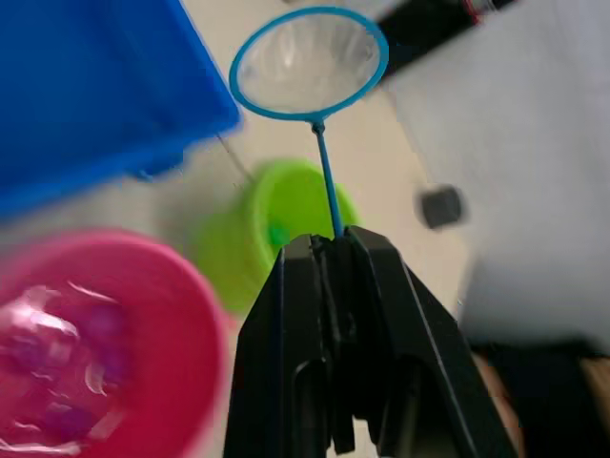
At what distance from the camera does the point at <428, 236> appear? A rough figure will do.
Roughly 61 cm.

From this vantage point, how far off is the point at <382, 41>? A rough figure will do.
Estimated at 17 cm.

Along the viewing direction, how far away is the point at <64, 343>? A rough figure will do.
The depth is 20 cm.

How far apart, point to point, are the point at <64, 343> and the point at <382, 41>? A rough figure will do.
Just about 22 cm.

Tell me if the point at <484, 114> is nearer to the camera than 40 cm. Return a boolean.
False

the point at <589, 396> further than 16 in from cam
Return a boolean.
True

